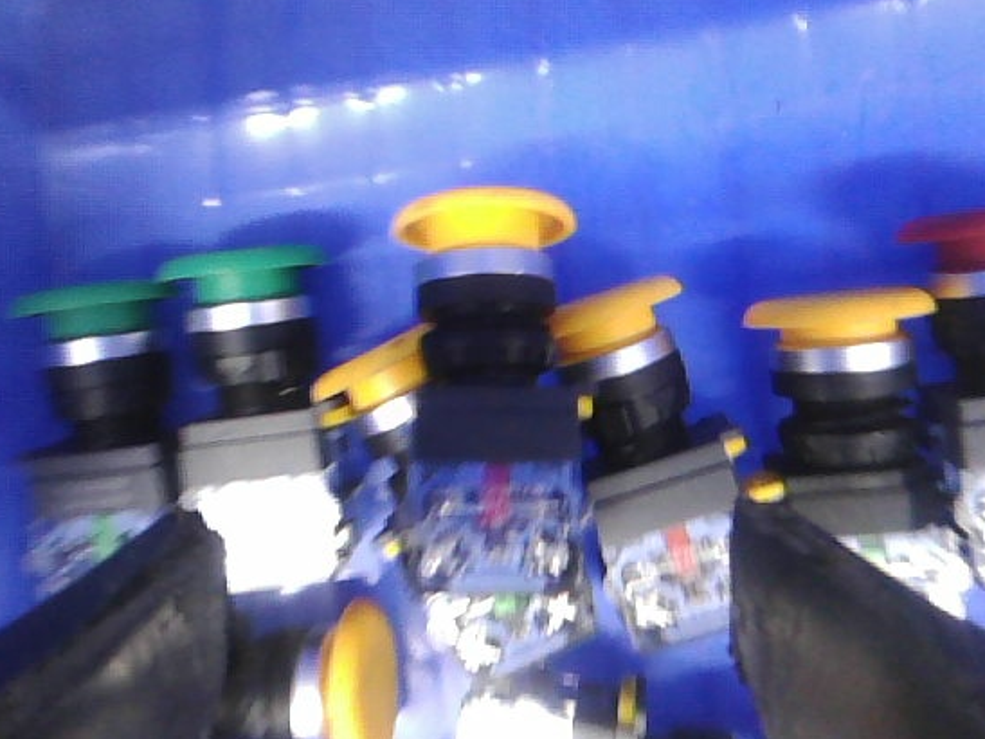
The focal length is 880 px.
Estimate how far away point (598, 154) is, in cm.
21.7
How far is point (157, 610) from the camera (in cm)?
9.0
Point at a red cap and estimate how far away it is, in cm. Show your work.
Location: (980, 240)
Edge pixels: (969, 211), (977, 271)
Size in the image = sqrt((977 - 969)^2 + (271 - 211)^2) = 61 px
Physical size: about 1.3 cm
Distance = focal length * physical size / size in the image = 880 * 1.3 / 61 = 18.8 cm
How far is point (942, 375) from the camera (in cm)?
19.7
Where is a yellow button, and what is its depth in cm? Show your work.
Location: (469, 215)
Edge pixels: (395, 220), (575, 216)
Size in the image = sqrt((575 - 395)^2 + (220 - 216)^2) = 180 px
Physical size: about 3.7 cm
Distance = focal length * physical size / size in the image = 880 * 3.7 / 180 = 18.1 cm
